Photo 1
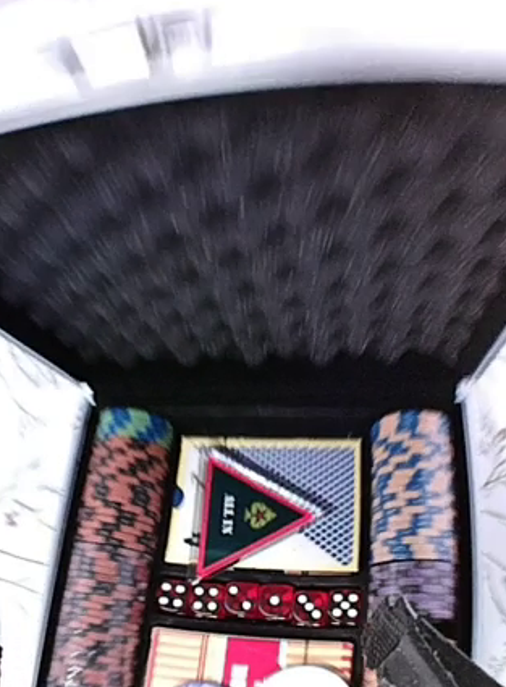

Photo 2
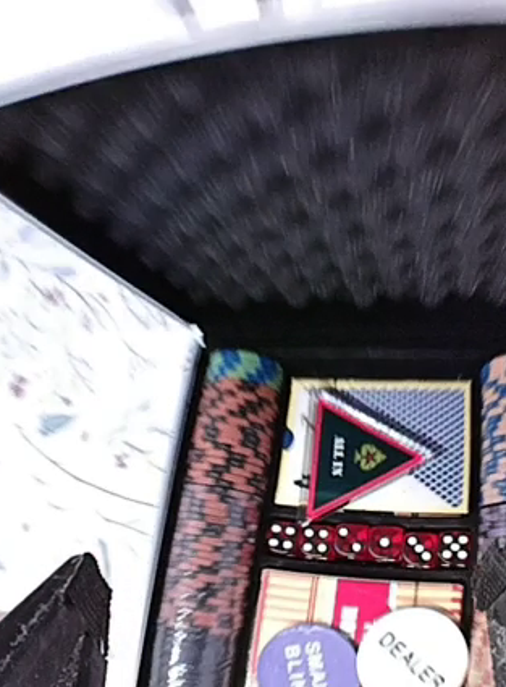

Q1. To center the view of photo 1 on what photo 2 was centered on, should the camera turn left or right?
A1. left

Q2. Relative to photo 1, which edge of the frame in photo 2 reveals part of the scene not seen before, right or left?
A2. left

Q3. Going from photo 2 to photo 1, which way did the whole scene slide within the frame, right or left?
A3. left

